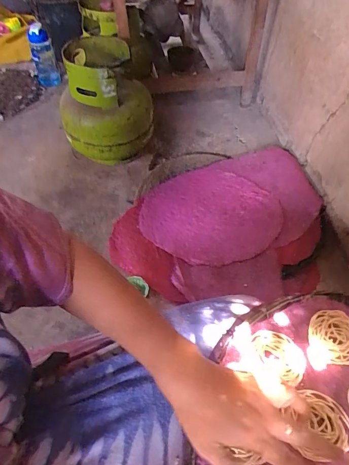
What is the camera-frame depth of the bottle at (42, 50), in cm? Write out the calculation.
Opposite edges: (33, 22), (52, 86)
True size across the line of sight ≈ 21.9 cm
Apparent size = sqrt((52 - 33)^2 + (86 - 22)^2) = 67 px
Focal length ≈ 340 px
Depth = focal length * true size / apparent size = 340 * 21.9 / 67 = 111.1 cm
